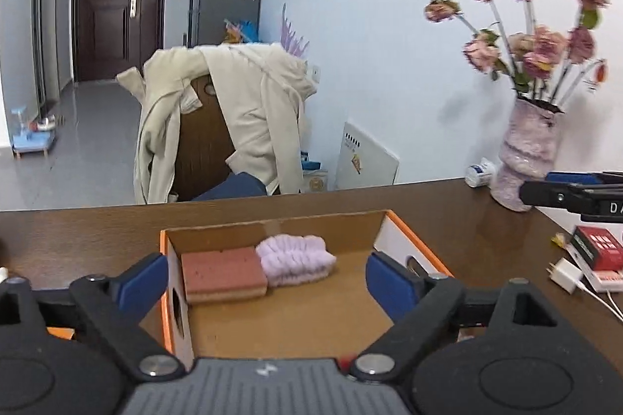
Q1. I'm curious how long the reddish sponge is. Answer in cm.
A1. ~10 cm

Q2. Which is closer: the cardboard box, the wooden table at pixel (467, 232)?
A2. the cardboard box

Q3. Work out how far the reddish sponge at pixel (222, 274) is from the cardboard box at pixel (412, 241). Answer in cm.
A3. ~25 cm

